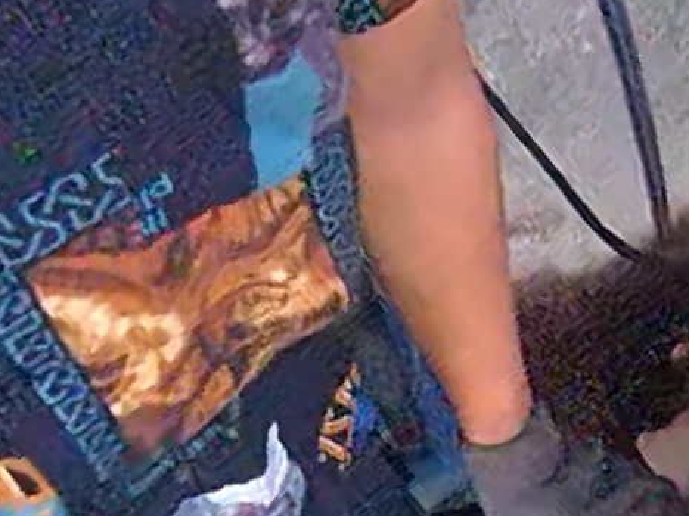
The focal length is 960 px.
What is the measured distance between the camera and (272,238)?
0.345 meters

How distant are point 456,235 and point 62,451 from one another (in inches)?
8.45

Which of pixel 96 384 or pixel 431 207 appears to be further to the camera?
pixel 431 207

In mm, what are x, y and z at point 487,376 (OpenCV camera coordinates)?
(78, 65, 521)

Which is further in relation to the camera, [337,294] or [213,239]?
[337,294]

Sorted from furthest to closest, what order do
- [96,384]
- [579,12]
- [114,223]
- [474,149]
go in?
[579,12] > [474,149] > [96,384] > [114,223]

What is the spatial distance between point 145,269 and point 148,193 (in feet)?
0.092

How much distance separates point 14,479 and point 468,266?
0.232 m

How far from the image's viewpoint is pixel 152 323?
1.013 ft

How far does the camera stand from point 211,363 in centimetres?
35.8

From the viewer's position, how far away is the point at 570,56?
3.124ft

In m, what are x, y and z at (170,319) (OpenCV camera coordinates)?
(-0.053, 0.019, 0.311)

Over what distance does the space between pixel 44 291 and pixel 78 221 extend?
0.077ft

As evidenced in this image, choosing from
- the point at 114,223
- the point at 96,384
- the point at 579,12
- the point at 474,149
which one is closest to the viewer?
the point at 114,223

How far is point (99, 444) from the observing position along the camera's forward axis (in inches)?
13.24

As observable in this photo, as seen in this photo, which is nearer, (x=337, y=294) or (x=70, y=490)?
(x=70, y=490)

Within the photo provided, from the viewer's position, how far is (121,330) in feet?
1.005

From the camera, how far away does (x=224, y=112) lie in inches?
10.88

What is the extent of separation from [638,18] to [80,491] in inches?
30.59

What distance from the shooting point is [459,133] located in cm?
43.9

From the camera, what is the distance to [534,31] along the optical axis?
908 mm

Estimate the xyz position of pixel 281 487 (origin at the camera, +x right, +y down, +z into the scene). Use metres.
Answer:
(-0.031, 0.115, 0.486)

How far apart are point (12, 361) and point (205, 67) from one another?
0.102 m
